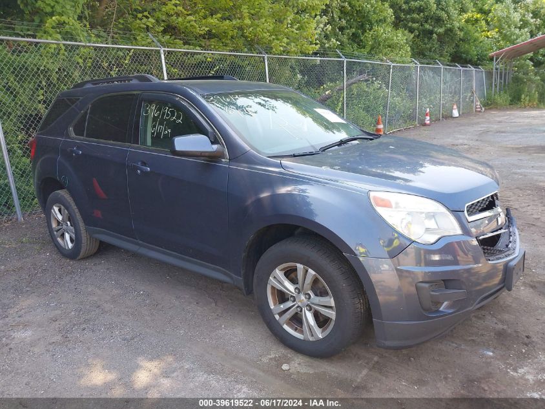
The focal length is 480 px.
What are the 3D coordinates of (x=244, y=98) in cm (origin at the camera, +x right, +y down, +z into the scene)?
(-24, -89, 403)

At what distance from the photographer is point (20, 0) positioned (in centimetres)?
735

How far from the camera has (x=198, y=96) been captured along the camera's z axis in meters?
3.77

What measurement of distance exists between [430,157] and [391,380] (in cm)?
162

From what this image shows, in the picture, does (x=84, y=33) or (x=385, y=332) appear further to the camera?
(x=84, y=33)

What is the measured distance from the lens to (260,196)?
3.27m

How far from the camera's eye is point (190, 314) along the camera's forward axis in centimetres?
396

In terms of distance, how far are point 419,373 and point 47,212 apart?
4.19 meters

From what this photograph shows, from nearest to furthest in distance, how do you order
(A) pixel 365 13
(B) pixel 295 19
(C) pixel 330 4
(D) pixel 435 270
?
(D) pixel 435 270 < (B) pixel 295 19 < (C) pixel 330 4 < (A) pixel 365 13

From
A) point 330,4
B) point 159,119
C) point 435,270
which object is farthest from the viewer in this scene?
point 330,4

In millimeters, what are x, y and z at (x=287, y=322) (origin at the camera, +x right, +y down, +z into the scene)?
(100, 811, 3309)

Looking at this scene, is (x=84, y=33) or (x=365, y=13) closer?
(x=84, y=33)

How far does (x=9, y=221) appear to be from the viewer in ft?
22.6

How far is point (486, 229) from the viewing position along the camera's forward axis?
3063 mm

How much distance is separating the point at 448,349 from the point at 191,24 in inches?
324

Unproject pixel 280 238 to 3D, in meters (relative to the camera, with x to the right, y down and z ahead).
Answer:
(0.06, 0.24, 3.47)

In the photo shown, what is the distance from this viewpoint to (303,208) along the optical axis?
3.03m

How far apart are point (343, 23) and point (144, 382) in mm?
18180

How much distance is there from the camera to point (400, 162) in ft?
11.0

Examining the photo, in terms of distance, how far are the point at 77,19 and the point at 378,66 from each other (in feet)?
30.7

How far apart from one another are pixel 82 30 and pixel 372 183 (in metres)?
6.50

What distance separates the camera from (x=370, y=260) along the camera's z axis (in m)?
2.78

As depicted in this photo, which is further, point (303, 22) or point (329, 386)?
point (303, 22)
